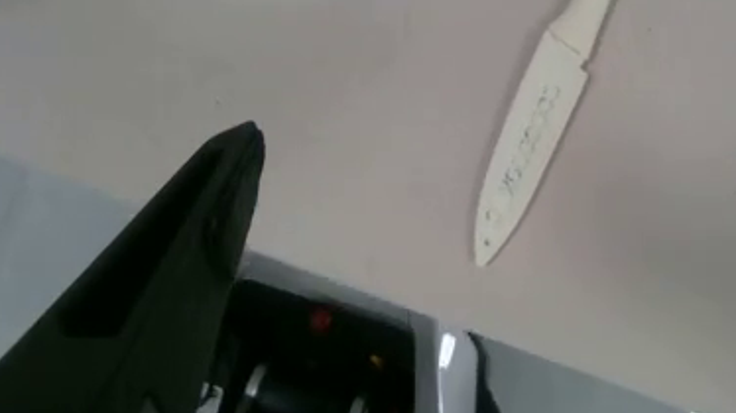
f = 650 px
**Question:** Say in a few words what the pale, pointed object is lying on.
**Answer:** a light-coloured flat surface

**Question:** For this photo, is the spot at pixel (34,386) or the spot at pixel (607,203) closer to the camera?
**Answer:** The spot at pixel (34,386)

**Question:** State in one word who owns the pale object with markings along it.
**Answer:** Unknown

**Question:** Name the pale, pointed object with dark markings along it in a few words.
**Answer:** a pale knife

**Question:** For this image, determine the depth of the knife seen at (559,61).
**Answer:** 0.28 metres

